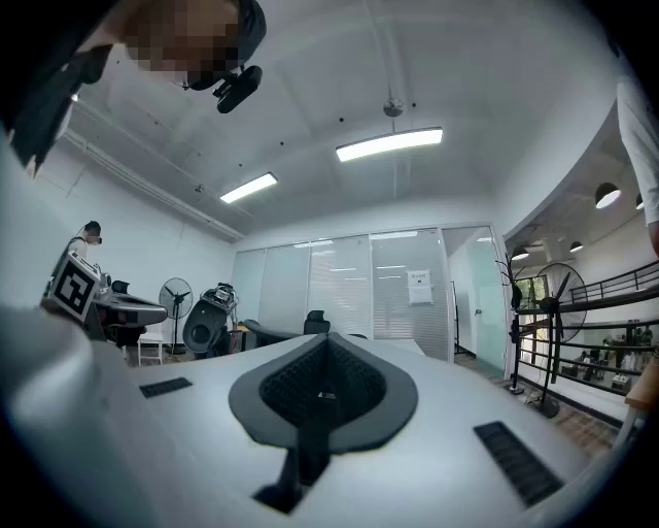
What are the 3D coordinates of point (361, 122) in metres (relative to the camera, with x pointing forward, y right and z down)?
(1.606, 0.411, -1.830)

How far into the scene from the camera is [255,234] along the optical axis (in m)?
3.221

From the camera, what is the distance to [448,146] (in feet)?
5.220

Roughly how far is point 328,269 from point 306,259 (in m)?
0.455

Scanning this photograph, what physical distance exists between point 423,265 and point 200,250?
4.097m

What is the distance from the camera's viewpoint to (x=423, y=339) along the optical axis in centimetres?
168.3

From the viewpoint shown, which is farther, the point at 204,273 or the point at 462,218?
the point at 204,273

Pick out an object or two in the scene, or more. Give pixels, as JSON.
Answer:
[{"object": "chair", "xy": [273, 332]}, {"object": "fan", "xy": [175, 294]}]

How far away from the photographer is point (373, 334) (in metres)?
1.927

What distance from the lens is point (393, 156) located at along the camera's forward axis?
199.2 cm

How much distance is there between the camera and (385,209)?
7.559ft

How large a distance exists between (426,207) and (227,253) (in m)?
4.115

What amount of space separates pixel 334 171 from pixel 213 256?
303.4cm

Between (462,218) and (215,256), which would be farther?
(215,256)

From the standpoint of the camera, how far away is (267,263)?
2877 millimetres

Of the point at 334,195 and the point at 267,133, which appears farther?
the point at 334,195

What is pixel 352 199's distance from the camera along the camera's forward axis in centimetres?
256.3

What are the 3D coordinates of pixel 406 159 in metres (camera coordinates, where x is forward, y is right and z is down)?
(1.984, 1.156, -1.572)
